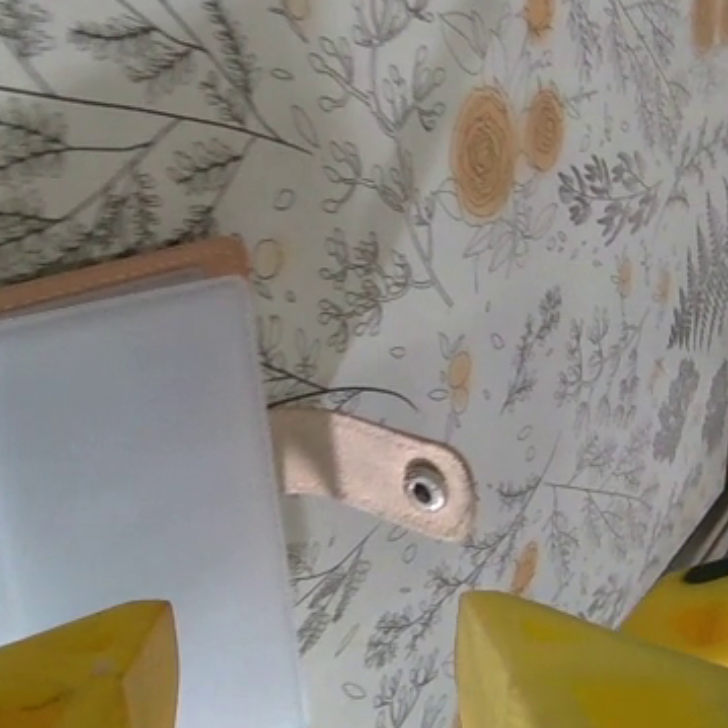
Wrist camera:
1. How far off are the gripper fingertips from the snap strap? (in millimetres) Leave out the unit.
78
